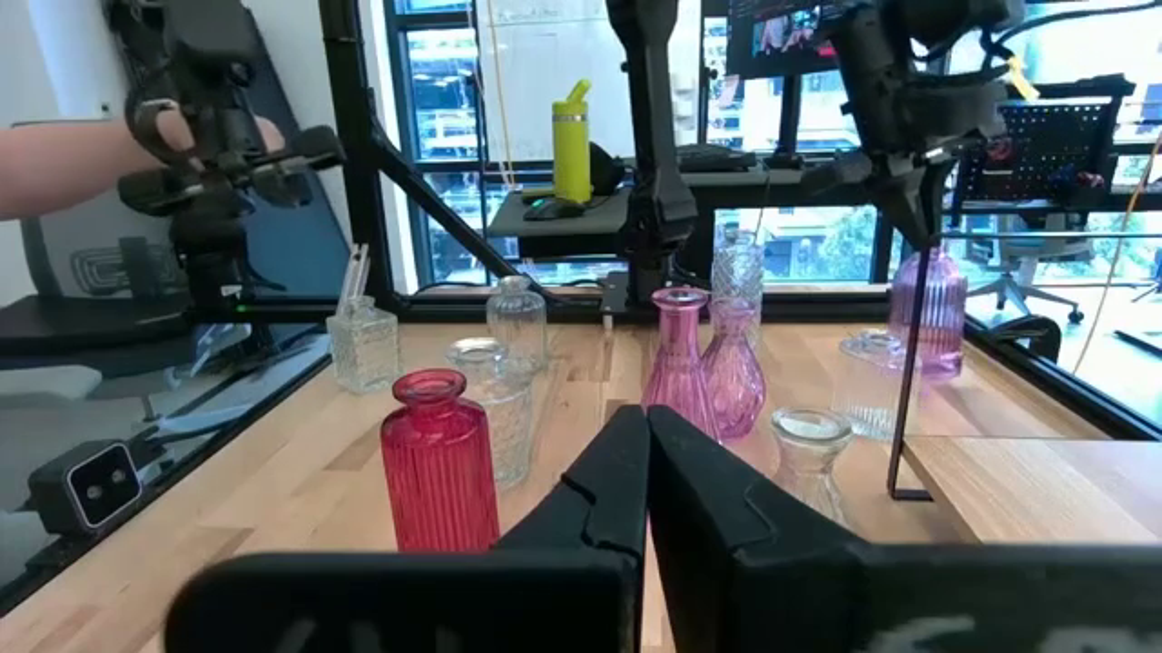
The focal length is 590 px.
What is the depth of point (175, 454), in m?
0.454
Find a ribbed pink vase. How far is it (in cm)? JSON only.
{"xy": [676, 389], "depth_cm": 38.3}
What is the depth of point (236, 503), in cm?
41.5
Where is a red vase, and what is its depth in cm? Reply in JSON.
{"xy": [433, 434], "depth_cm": 27.3}
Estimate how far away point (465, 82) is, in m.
3.359
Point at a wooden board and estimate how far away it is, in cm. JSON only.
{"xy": [287, 492], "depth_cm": 42.8}
